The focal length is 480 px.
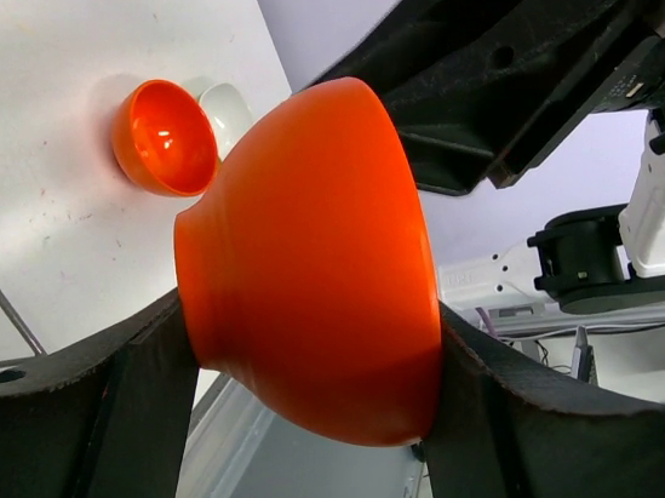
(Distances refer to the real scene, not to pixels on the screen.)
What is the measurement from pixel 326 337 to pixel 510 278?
1.465ft

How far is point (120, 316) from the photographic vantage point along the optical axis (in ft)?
1.376

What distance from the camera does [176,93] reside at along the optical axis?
17.80 inches

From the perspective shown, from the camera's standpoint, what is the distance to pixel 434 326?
0.328ft

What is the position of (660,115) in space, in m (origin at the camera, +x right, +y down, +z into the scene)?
(0.200, -0.081, 0.286)

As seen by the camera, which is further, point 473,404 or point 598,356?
point 598,356

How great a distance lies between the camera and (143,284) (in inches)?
17.61

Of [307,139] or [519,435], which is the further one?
[307,139]

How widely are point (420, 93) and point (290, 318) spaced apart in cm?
9.4

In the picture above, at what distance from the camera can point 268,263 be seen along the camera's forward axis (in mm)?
104

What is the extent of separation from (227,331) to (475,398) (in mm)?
59

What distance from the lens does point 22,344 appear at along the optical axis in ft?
1.115

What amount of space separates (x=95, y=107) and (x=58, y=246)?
0.139m

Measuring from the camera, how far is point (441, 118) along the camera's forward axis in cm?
17.5

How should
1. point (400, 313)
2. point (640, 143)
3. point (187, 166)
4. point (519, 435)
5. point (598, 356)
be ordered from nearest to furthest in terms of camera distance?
point (519, 435) < point (400, 313) < point (187, 166) < point (640, 143) < point (598, 356)

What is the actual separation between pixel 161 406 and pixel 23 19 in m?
0.415

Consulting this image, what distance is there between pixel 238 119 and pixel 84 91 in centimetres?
20.3

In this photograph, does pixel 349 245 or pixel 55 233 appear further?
pixel 55 233

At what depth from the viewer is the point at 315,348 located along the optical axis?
0.102 meters

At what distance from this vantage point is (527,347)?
927mm

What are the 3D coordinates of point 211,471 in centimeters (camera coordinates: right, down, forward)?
(-12.3, 22.6, 48.1)

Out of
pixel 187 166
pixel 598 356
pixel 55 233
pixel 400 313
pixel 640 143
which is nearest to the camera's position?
pixel 400 313

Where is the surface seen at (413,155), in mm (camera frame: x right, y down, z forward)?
(33, -38, 192)
